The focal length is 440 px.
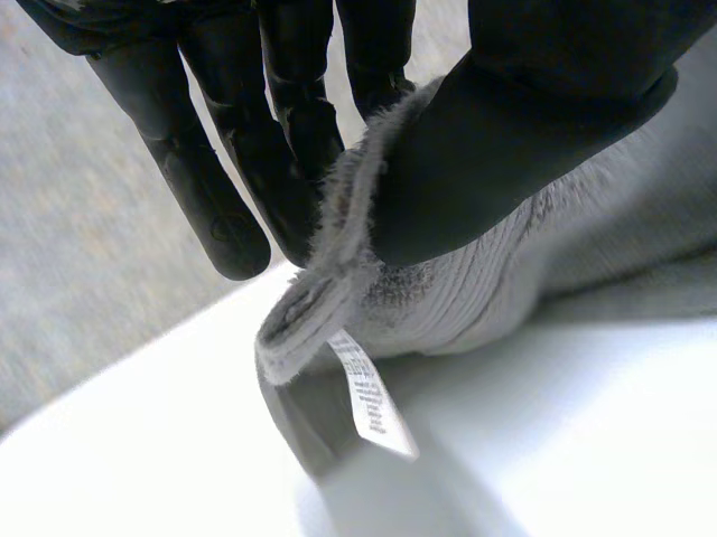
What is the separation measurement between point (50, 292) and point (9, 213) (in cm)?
10.9

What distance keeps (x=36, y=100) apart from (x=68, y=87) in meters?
0.038

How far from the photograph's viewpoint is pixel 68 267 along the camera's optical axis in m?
0.572

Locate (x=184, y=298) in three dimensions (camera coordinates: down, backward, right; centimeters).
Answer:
(3.8, -63.6, -25.4)

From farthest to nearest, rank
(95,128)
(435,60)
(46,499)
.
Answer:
(435,60), (95,128), (46,499)

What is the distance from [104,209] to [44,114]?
0.127 metres

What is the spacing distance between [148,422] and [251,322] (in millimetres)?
164

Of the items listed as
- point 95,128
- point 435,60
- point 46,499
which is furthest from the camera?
point 435,60

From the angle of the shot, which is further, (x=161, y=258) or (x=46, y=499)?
(x=161, y=258)

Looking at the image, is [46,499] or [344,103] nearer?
[46,499]

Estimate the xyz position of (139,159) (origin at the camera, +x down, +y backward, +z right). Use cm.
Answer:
(-14.8, -57.2, -28.8)

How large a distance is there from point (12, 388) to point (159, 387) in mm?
232

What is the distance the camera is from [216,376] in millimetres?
495

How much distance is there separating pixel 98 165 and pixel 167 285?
0.180 m

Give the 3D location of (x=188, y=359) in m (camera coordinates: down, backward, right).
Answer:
(0.110, -0.549, -0.214)

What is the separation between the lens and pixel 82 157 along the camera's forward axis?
0.548m

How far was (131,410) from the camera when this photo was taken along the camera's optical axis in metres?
0.504

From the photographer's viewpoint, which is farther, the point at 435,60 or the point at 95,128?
the point at 435,60

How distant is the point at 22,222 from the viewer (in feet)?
1.777

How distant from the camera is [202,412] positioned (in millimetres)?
452

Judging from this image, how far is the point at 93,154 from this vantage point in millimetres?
552

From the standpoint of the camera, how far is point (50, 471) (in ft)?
1.500

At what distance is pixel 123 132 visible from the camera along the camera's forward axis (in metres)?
0.558
